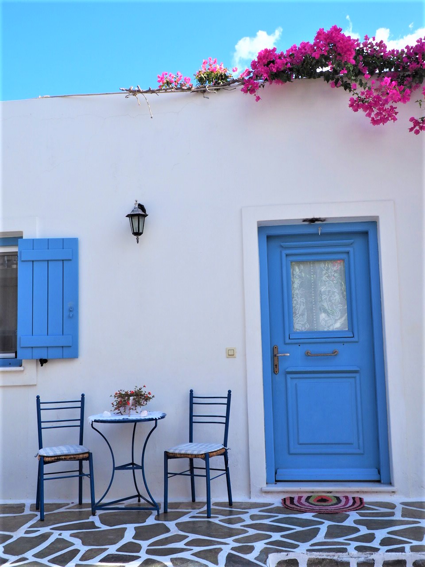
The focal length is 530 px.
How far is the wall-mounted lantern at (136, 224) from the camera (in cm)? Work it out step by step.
Endpoints: (135, 200), (137, 242)
Actual size ≈ 35.0 cm
Apparent size = √((137 − 135)² + (242 − 200)²) = 42 px
Depth = focal length × actual size / apparent size = 530 × 35.0 / 42 = 441.7 cm
